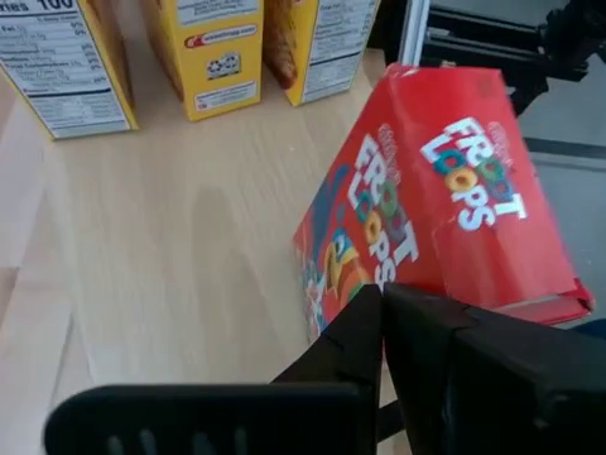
Between the spot at [54, 181] and the spot at [101, 137], what's the distance (centimetres)? Reply in plain English. Between the spot at [54, 181] and the spot at [101, 137], the distance is 3.3 centimetres.
The spot at [48, 379]: how much farther than the spot at [101, 137] (centimetres)? Reply in plain English. Depth-wise, the spot at [48, 379] exceeds the spot at [101, 137] by 9.2 centimetres.
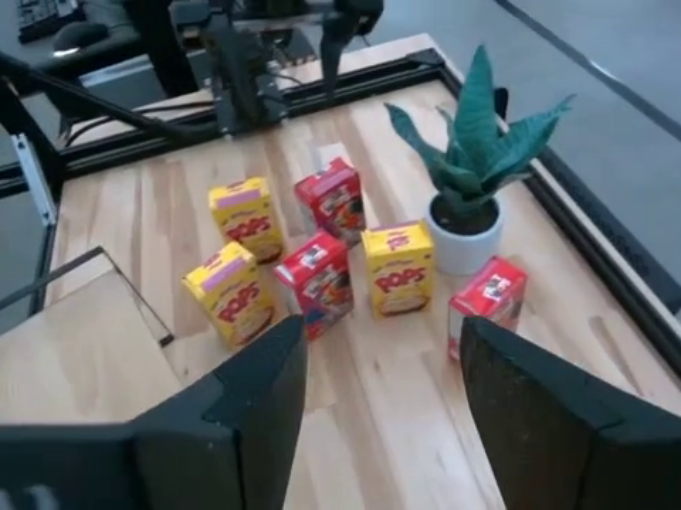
Between the spot at [399, 176] and the spot at [285, 364], what's the distance (centimetres)? Reply in plain English. Between the spot at [399, 176] and the spot at [285, 364], the distance is 67.5 centimetres.
The spot at [187, 184]: how much farther than the spot at [369, 425] (centimetres)? Reply in plain English. Depth-wise, the spot at [187, 184] exceeds the spot at [369, 425] by 28.2 centimetres.
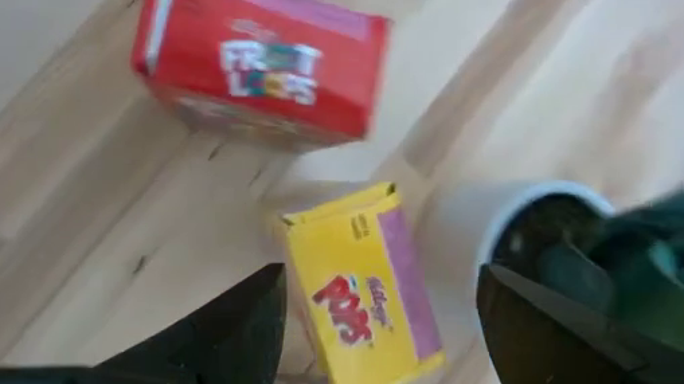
Between the spot at [233, 34] and the spot at [501, 109], what's the distance (centimetres)? Reply in plain English. Between the spot at [233, 34] and the spot at [501, 109], the distance is 21.6 centimetres.
The spot at [198, 164]: how much farther than the spot at [535, 292] (centimetres)? Reply in plain English. Depth-wise, the spot at [198, 164] exceeds the spot at [535, 292] by 15.8 centimetres.
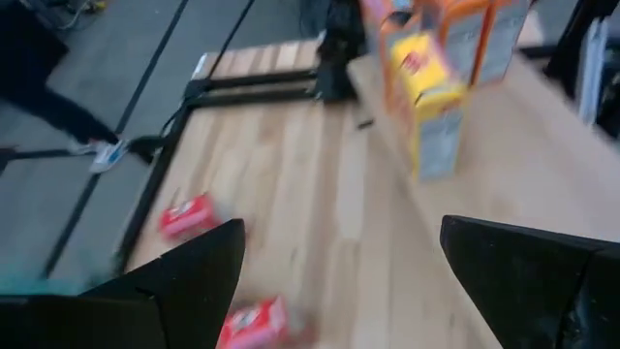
Between the spot at [356, 26] and the spot at [262, 279], what's the distance (centimetres)? Reply in plain English. Between the spot at [356, 26] and the spot at [262, 279], the distance is 43.1 centimetres.
The spot at [320, 146]: how much farther than the spot at [262, 279] (centimetres)? Reply in plain English. Depth-wise, the spot at [320, 146] exceeds the spot at [262, 279] by 11.1 centimetres.
